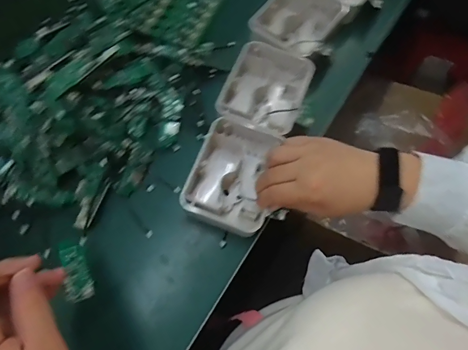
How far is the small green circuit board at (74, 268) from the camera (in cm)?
34.8
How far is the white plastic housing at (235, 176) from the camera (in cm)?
42.7
